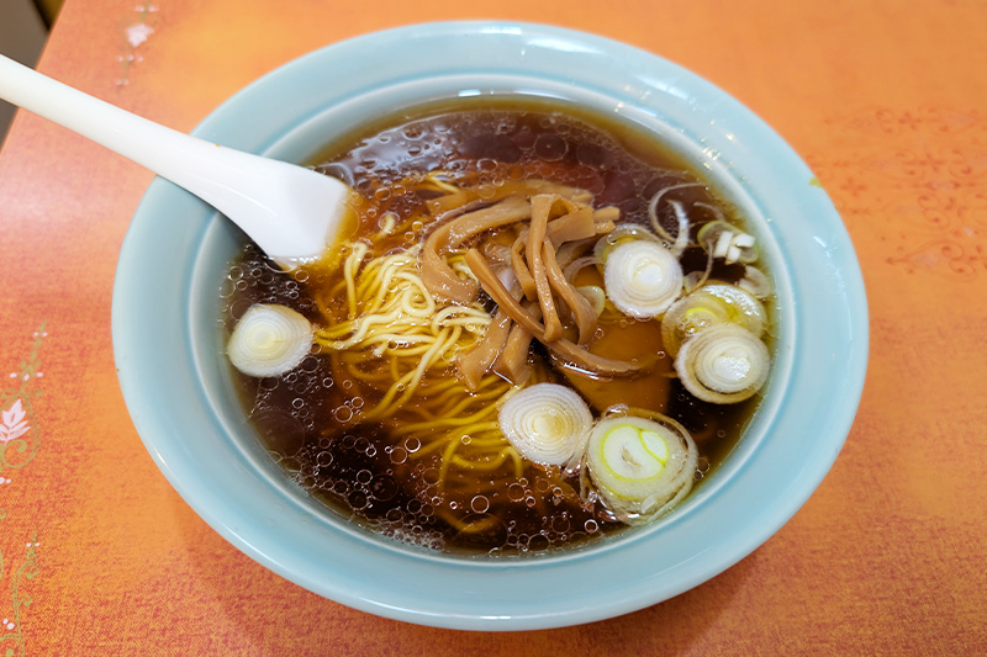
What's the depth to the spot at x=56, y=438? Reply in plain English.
The depth is 8.9 inches.
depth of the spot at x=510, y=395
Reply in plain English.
It's about 9.2 inches away.
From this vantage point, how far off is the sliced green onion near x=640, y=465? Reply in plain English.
Roughly 8.2 inches from the viewpoint.
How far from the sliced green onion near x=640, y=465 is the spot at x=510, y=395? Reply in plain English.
It's about 1.9 inches.
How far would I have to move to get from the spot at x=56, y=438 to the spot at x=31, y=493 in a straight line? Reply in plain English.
Around 0.7 inches, point to point.
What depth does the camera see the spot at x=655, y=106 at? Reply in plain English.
About 10.0 inches from the camera.
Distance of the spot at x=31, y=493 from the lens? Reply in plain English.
Roughly 8.6 inches from the viewpoint.
